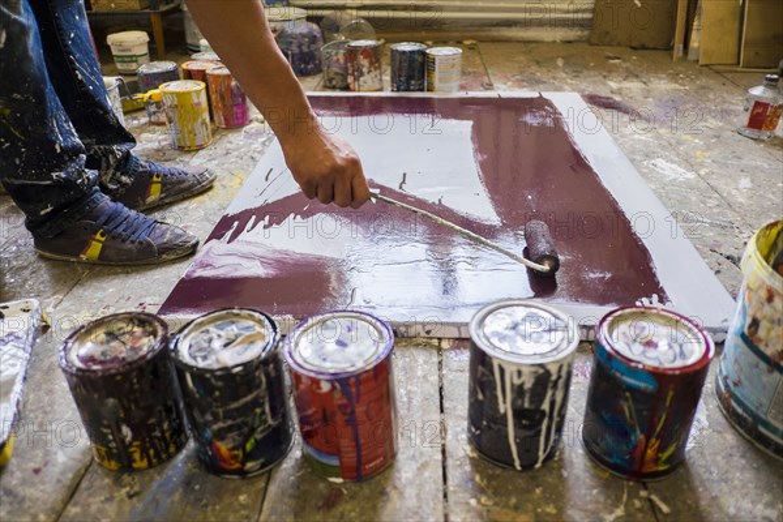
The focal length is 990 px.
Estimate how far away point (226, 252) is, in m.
1.318
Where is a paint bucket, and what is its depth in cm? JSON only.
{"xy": [757, 346], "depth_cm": 97.3}
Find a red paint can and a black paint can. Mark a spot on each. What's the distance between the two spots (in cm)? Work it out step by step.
Red paint can: pixel (345, 393), depth ≈ 91.3 cm
Black paint can: pixel (234, 390), depth ≈ 92.0 cm
Gap in the image plane ≈ 10.3 cm
Depth gap = 92.0 - 91.3 = 0.7 cm
Straight-line distance = √(gap in the image plane² + depth gap²) = √(10.3² + 0.7²) = 10.3 cm
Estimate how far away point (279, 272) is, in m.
1.266
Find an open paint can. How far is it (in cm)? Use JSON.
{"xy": [644, 390], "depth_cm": 90.8}
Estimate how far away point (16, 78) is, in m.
1.202
